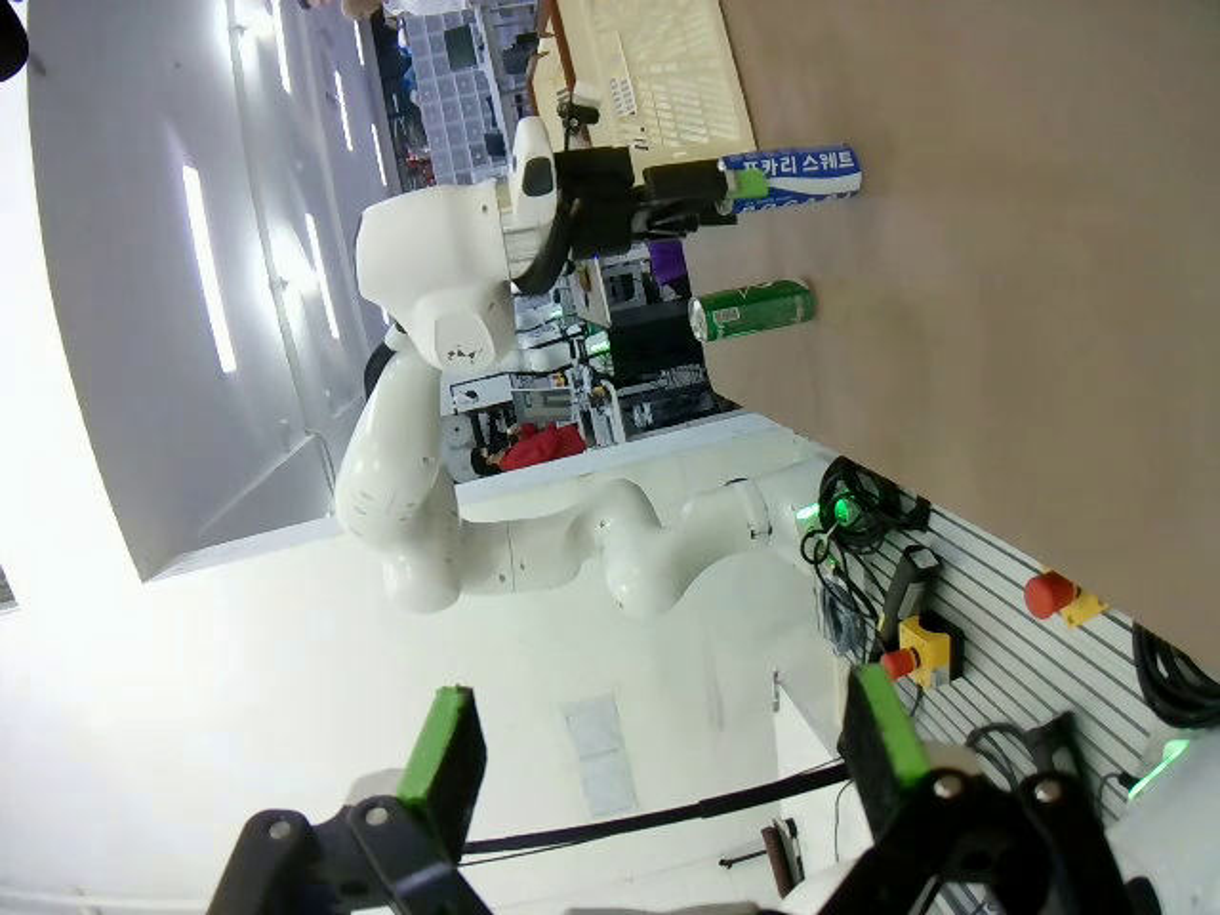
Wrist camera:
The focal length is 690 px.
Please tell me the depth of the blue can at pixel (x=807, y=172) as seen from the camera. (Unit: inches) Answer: Close to 21.3 in.
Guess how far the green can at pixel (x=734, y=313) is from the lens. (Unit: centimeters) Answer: The camera is 71.0 cm from the green can at pixel (x=734, y=313).
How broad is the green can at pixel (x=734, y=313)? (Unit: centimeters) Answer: Close to 5.2 cm.
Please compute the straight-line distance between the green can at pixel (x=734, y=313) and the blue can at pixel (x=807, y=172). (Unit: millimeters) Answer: I get 196 mm.
